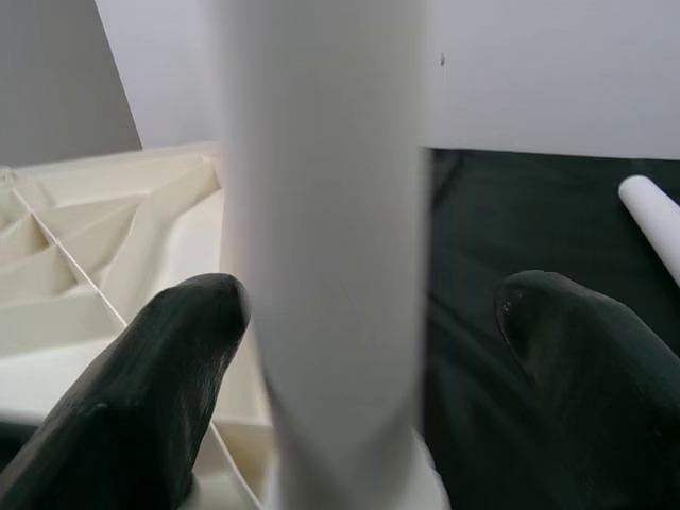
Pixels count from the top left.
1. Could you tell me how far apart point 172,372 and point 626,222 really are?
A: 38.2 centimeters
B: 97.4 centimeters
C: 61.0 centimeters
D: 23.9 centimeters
A
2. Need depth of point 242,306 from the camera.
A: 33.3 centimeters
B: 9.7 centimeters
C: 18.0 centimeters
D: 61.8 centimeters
B
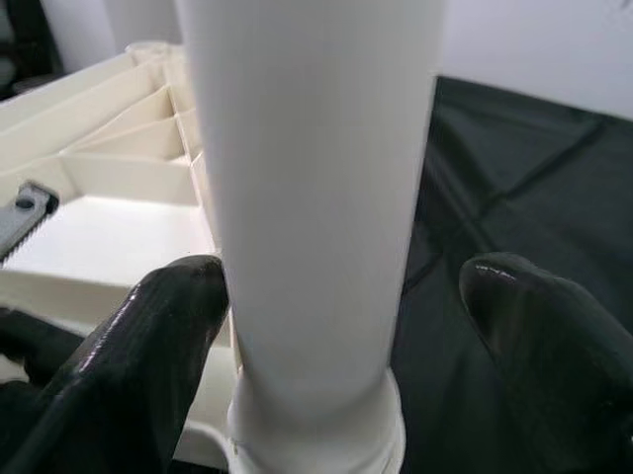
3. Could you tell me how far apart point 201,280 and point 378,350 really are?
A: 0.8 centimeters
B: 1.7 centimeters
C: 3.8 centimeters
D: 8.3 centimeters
C
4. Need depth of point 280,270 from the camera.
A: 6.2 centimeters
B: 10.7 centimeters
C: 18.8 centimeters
A
